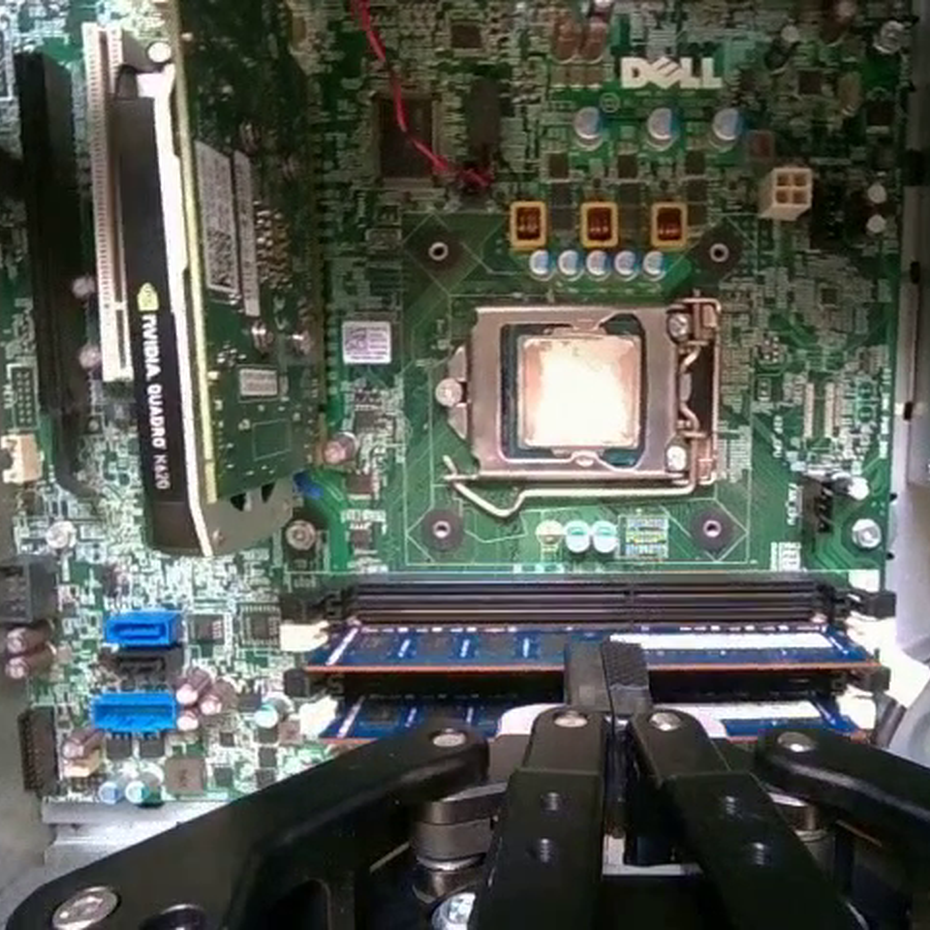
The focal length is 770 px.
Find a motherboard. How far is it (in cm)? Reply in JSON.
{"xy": [460, 291], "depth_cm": 20.6}
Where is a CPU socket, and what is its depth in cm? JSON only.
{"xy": [560, 396], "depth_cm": 20.5}
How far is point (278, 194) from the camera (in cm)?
17.1
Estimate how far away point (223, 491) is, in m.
0.146
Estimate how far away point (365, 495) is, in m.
0.212
